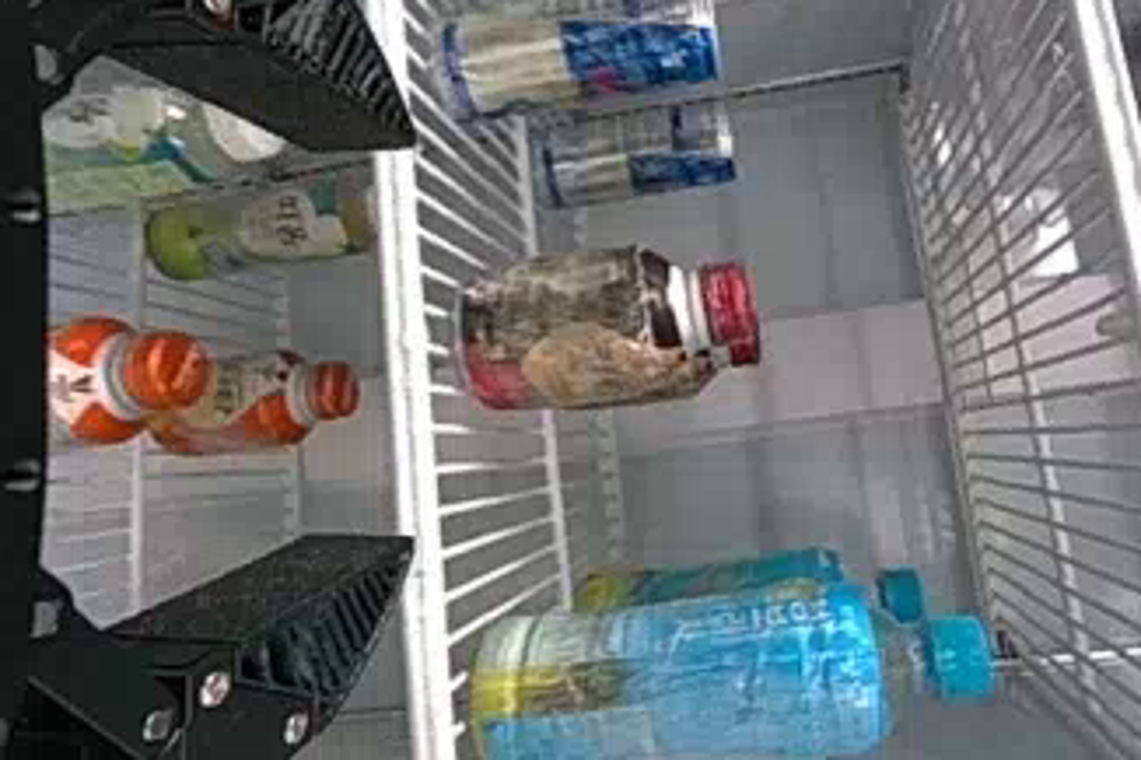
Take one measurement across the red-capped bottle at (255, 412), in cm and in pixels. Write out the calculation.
Physical size ≈ 6.3 cm
Edges: (249, 354), (259, 448)
Apparent size = √((259 − 249)² + (448 − 354)²) = 95 px
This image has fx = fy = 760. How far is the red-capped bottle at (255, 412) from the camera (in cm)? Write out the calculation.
Depth = focal length × physical size ÷ apparent size = 760 × 6.3 ÷ 95 = 50.4 cm
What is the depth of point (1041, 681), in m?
0.507
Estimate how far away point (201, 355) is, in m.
0.384
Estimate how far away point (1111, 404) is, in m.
0.599
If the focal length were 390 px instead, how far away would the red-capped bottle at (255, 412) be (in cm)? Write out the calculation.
Depth = focal length × physical size ÷ apparent size = 390 × 6.3 ÷ 95 = 25.9 cm
